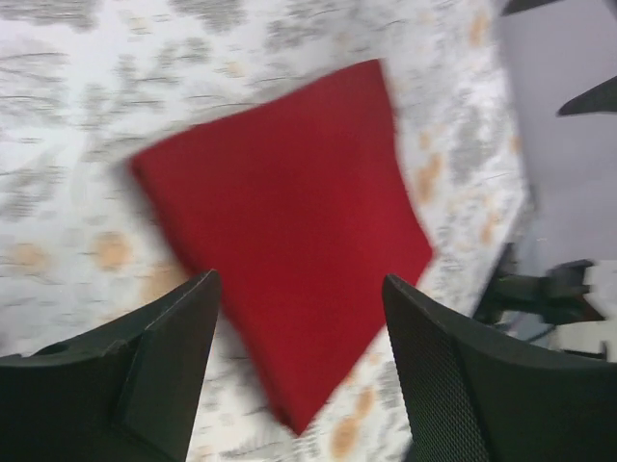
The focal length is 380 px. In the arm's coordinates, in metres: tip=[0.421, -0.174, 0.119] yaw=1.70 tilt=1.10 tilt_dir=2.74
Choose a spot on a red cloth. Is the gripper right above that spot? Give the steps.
Red cloth: pixel (281, 194)
Going straight down, the gripper lands at: (169, 263)
Gap right in the image ≈ 0.070 m
Gap up in the image ≈ 0.044 m
Image right, in the arm's axes = (cos(yaw), sin(yaw)) = (cos(1.70), sin(1.70)) = (-0.129, 0.992)
Image up, in the arm's axes = (-sin(yaw), cos(yaw)) = (-0.992, -0.129)
Move = gap right × image right + gap up × image up = 0.070 × (-0.129, 0.992) + 0.044 × (-0.992, -0.129) = (-0.053, 0.064) m
New position = tip + move = (0.421, -0.174) + (-0.053, 0.064) = (0.368, -0.110) m
Length of the move = √((-0.053)² + 0.064²) = 0.083 m
Lined up (within 0.02 m)? 0.083 ≥ 0.02, so no
